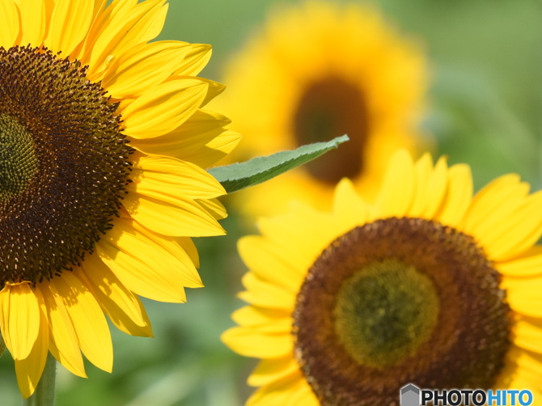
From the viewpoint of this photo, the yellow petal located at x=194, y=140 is 52 centimeters away.
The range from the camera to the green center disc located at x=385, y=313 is 57 centimeters.
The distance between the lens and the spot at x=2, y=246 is 52 centimeters.
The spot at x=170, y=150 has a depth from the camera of 52 centimeters.
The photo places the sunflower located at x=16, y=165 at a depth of 52 centimeters.
